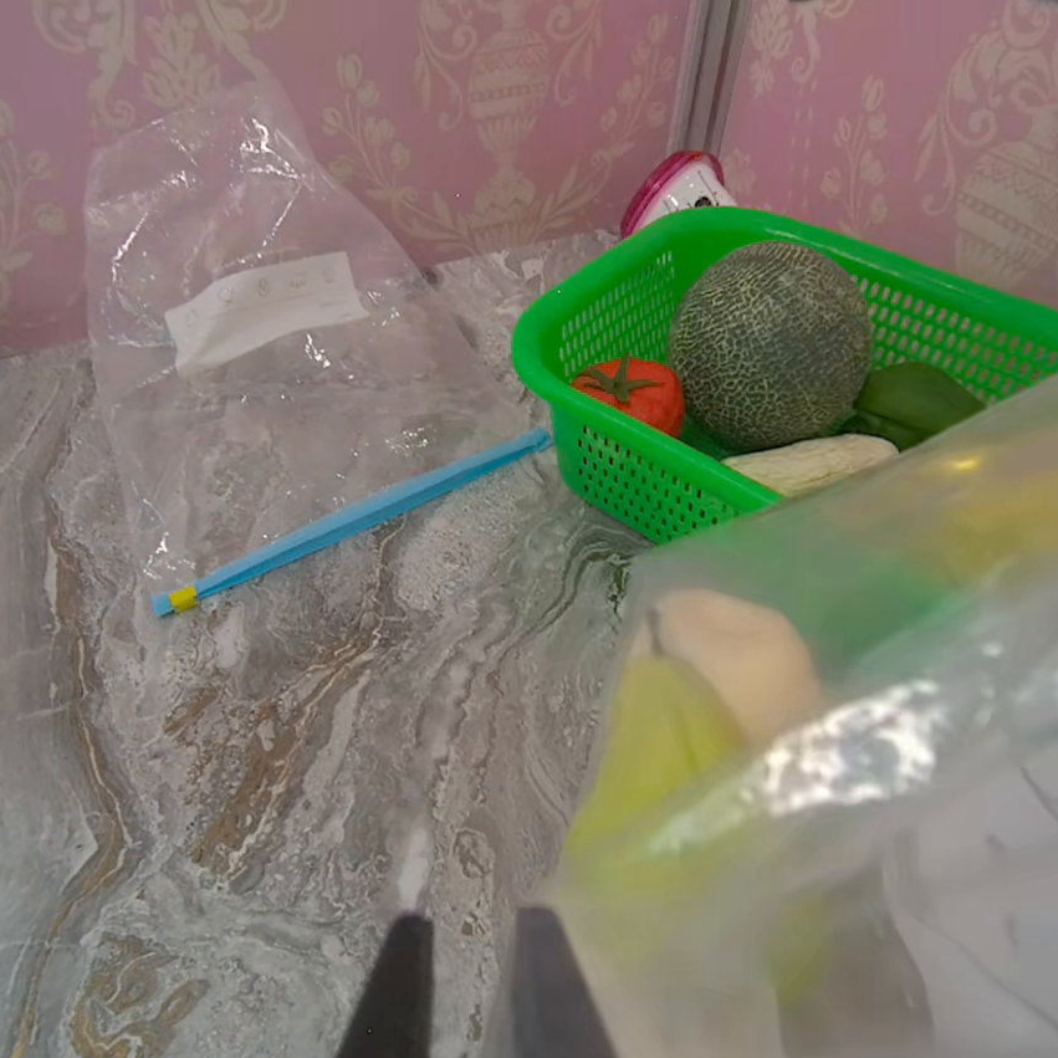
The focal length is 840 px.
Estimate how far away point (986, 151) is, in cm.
58.4
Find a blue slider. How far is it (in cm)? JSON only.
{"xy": [418, 490], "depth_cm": 52.4}
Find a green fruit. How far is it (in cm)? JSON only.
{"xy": [775, 315], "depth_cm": 47.5}
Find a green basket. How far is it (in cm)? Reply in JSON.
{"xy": [998, 340], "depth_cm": 52.0}
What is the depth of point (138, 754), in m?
0.403
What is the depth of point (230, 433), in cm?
56.7
